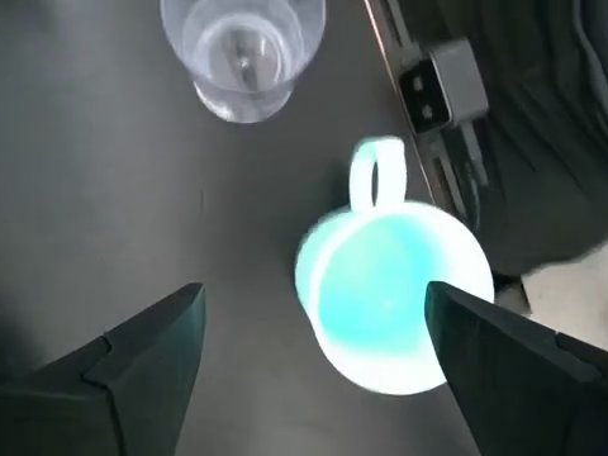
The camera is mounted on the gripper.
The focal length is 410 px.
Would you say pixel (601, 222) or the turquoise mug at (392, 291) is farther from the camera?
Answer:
pixel (601, 222)
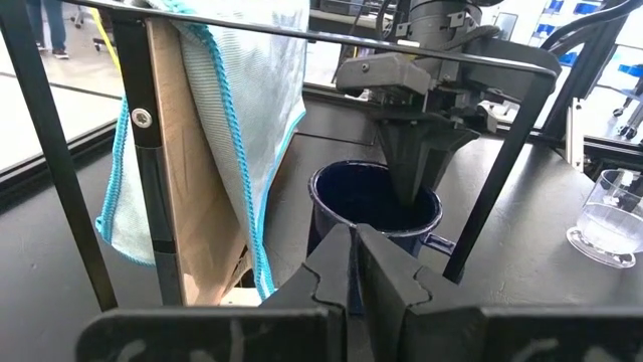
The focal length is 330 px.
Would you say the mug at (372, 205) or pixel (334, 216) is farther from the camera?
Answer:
mug at (372, 205)
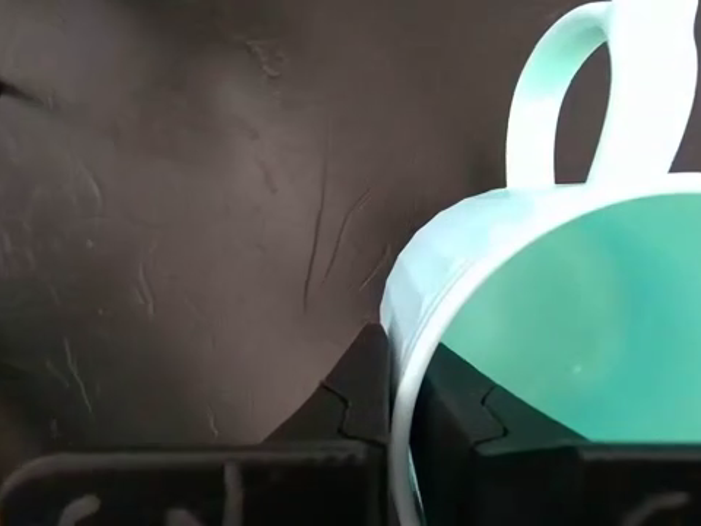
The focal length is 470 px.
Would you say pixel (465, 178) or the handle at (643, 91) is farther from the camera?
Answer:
pixel (465, 178)
